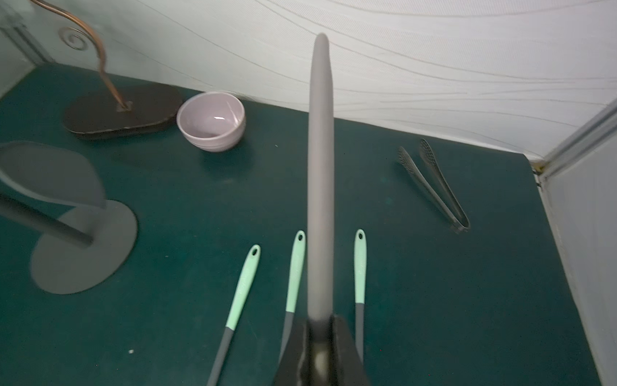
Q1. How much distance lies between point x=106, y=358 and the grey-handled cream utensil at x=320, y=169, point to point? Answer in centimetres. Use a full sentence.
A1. Measured point to point, point x=106, y=358 and the grey-handled cream utensil at x=320, y=169 are 42.1 centimetres apart.

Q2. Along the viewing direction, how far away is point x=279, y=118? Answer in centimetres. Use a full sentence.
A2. The depth of point x=279, y=118 is 55.8 centimetres.

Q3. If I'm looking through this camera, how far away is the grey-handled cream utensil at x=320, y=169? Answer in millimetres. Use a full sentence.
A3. The grey-handled cream utensil at x=320, y=169 sits 82 millimetres from the camera.

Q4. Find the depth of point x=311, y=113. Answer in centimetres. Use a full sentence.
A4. Point x=311, y=113 has a depth from the camera of 8.5 centimetres.

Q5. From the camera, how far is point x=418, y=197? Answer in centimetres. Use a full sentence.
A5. Point x=418, y=197 is at a depth of 46.7 centimetres.

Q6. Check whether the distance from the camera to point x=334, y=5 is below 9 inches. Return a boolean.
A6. False

